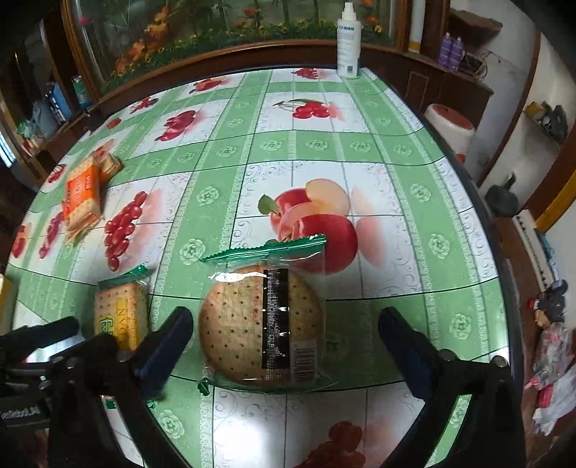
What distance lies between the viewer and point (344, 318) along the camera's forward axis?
13.1 centimetres

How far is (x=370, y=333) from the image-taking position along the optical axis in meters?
0.124

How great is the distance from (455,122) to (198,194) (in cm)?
107.0

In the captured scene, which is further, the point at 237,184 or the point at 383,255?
the point at 237,184

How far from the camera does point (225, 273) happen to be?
0.135 metres

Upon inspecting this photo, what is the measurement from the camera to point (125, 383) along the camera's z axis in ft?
0.153

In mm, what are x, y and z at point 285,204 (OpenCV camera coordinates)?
(0, -31, 179)

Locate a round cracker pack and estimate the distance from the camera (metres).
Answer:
[265, 324], 0.113 metres

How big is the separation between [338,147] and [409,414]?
246 mm

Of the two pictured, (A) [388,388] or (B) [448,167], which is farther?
(B) [448,167]

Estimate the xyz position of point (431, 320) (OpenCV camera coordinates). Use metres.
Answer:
(0.101, 0.053, 0.122)

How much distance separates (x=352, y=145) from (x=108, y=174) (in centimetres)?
31.8

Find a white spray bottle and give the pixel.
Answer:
[348, 40]

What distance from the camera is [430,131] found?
201 mm

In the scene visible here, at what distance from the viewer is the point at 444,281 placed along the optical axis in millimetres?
135

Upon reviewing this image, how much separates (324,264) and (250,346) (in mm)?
74

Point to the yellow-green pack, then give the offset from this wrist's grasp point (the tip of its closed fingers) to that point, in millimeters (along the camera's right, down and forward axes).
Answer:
[121, 315], offset (-118, 15, -10)

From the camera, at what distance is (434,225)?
160 millimetres

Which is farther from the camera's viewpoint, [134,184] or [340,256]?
[134,184]

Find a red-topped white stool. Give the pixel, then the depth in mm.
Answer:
[452, 126], 642 mm

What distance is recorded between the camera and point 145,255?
0.540 feet

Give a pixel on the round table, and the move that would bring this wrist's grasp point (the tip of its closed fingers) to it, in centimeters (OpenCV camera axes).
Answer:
[324, 148], offset (4.0, -13.6, 8.6)
